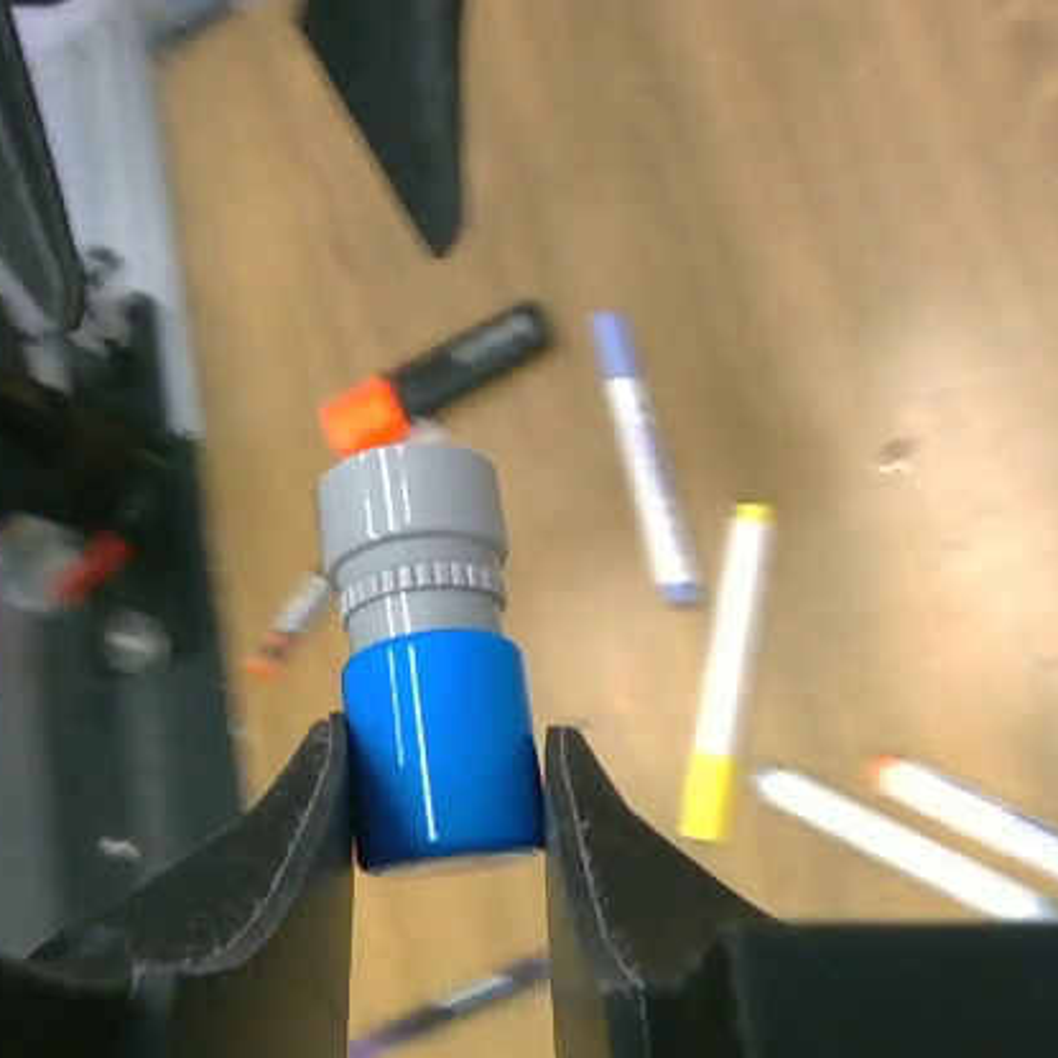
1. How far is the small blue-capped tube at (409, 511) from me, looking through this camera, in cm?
14.0 centimetres
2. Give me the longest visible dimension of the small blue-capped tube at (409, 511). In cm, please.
5.9 centimetres
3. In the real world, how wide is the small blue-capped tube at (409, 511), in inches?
0.9 inches
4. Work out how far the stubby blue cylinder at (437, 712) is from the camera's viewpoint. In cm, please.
13.3 centimetres
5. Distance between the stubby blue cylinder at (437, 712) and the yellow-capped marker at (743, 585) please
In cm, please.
25.1 centimetres
